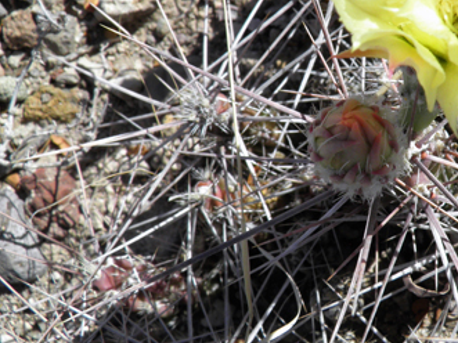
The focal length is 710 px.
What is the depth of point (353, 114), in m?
0.13
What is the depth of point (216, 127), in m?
0.17
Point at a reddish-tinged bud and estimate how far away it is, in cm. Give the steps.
Pixel: (357, 147)
Endpoints: (316, 116), (396, 177)
Span in pixels = √((396 − 316)² + (177 − 116)²) = 101 px
Physical span ≈ 1.8 cm
Depth = focal length × physical span ÷ span in pixels = 710 × 1.8 ÷ 101 = 12.7 cm
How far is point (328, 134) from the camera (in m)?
0.13
